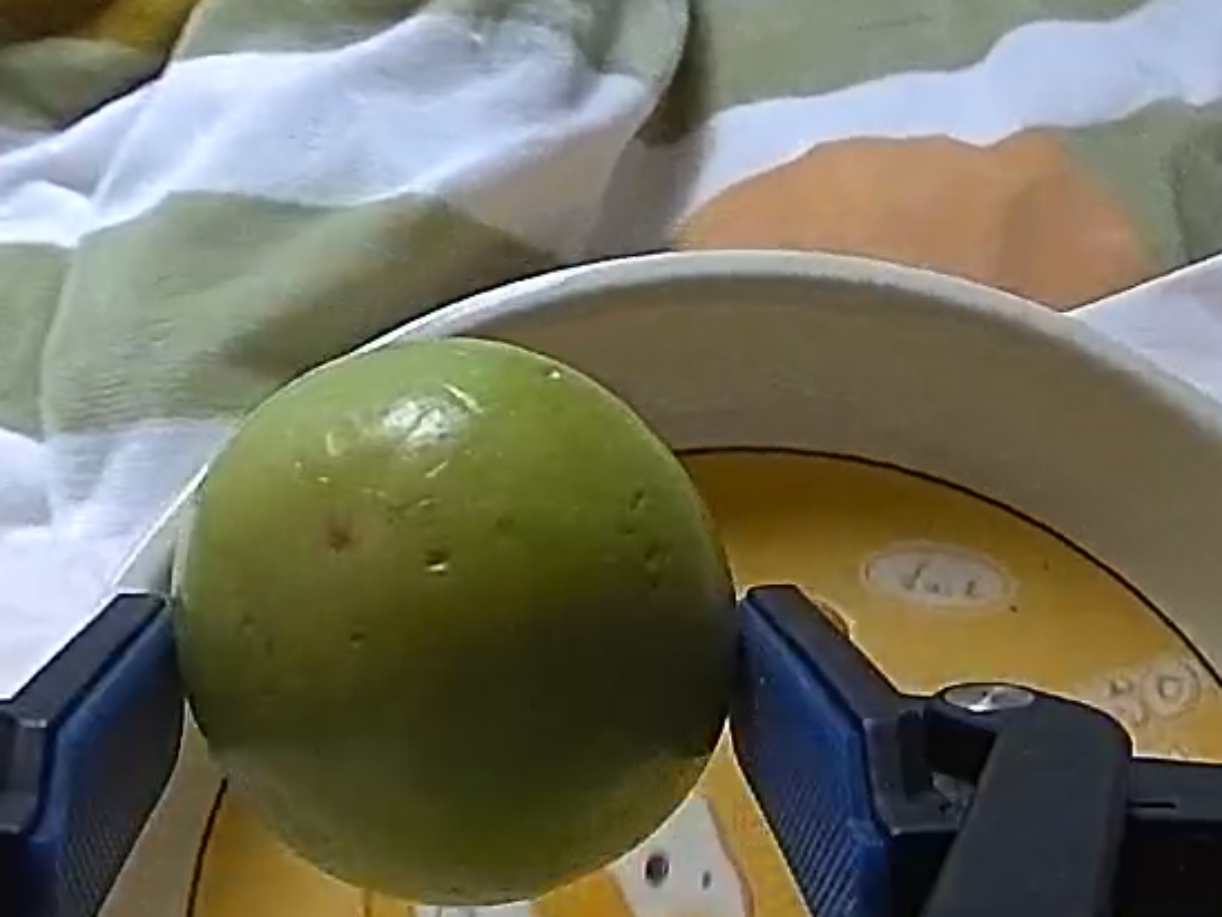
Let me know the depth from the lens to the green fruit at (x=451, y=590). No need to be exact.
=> around 5 inches
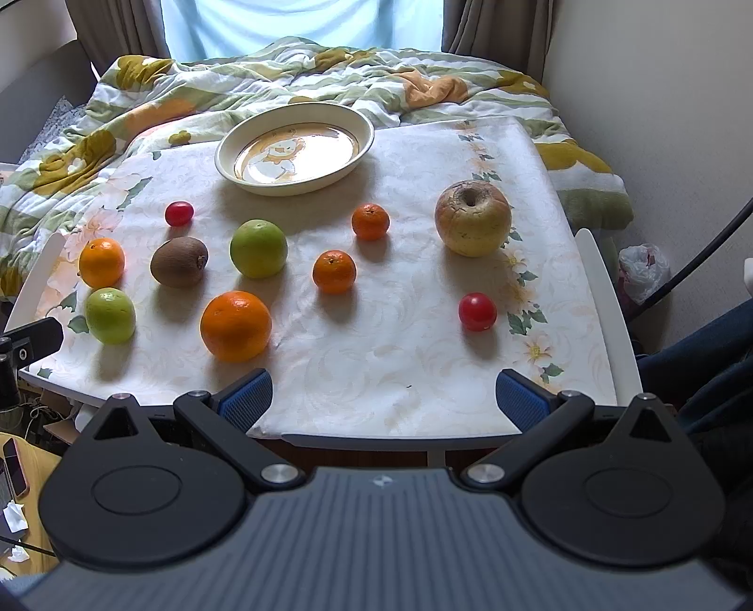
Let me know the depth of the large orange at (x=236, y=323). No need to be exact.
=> around 9 inches
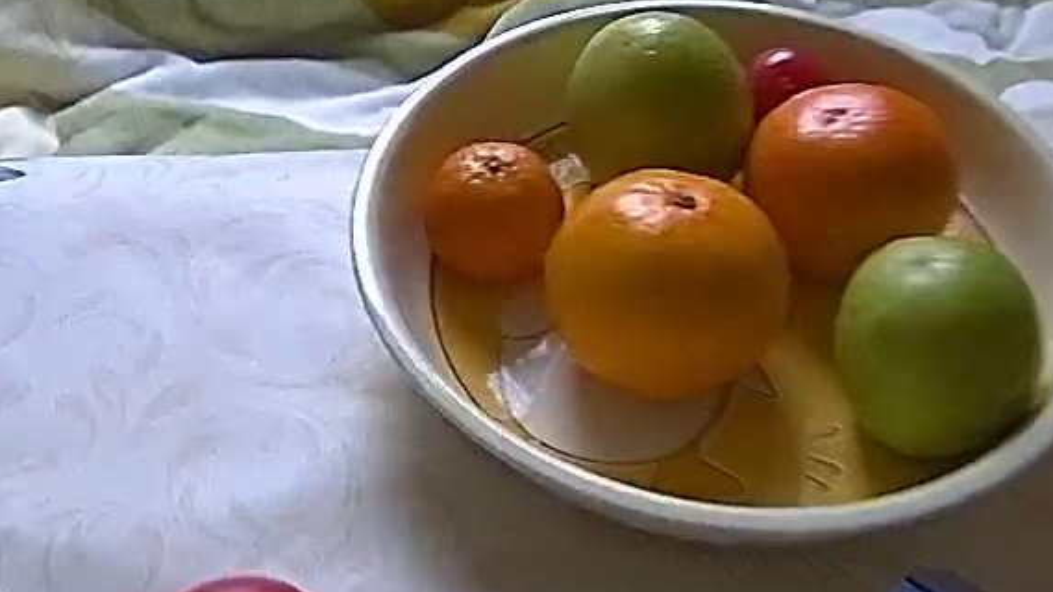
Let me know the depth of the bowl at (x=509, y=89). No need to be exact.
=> around 16 inches
